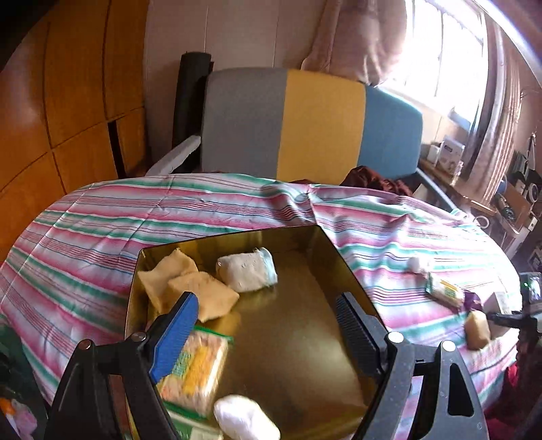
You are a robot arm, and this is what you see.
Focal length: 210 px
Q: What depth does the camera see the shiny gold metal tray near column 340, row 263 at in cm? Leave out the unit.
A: 26.8
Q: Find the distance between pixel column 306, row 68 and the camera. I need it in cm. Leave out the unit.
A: 80.6
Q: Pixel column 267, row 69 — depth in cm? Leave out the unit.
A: 71.7
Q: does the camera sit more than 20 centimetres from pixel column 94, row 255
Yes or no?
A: Yes.
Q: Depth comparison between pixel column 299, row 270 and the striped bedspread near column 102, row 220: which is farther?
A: striped bedspread near column 102, row 220
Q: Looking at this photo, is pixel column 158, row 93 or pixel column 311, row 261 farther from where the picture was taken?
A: pixel column 158, row 93
